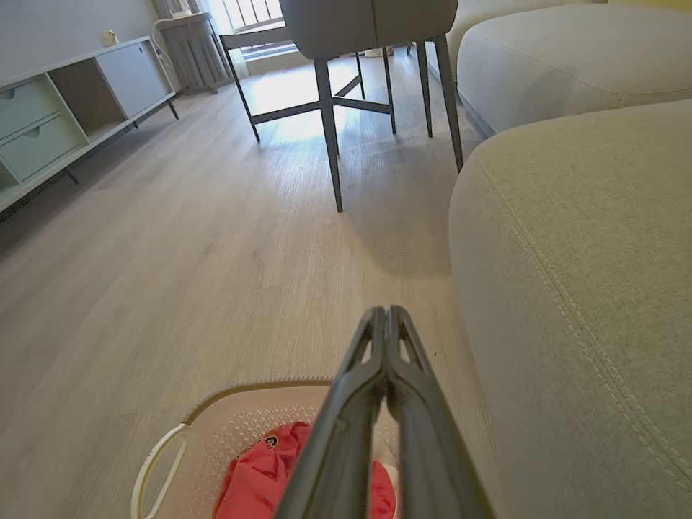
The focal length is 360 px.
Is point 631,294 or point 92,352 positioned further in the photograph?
point 92,352

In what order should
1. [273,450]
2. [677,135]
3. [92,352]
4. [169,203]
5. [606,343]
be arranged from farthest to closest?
[169,203] → [92,352] → [273,450] → [677,135] → [606,343]

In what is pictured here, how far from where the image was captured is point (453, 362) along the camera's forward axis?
58.7 cm

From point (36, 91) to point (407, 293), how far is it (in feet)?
5.91

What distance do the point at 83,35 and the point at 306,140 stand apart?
1868 mm

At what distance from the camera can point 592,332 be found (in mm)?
214

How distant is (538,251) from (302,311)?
22.71 inches

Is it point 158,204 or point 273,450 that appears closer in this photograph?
point 273,450

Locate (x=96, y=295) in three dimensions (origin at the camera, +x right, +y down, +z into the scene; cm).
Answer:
(-68.6, 10.1, 104.3)

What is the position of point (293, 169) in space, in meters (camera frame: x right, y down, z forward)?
(-0.206, -0.355, 1.430)

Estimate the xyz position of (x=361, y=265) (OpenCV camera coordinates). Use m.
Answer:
(0.039, 0.015, 0.855)

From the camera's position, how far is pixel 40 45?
206.3 centimetres

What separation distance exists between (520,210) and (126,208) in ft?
5.19

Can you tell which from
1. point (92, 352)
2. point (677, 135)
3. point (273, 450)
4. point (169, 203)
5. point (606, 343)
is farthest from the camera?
point (169, 203)

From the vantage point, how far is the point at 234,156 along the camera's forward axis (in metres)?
1.71

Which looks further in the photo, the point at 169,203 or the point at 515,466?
the point at 169,203

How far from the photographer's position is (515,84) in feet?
2.74

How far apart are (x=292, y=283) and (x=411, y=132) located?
91.1 cm

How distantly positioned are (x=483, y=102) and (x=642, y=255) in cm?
105.5

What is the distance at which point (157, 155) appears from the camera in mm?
1998

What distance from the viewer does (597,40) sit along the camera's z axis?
0.70 metres

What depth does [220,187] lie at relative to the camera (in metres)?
1.46

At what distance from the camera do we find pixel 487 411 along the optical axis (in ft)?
1.67
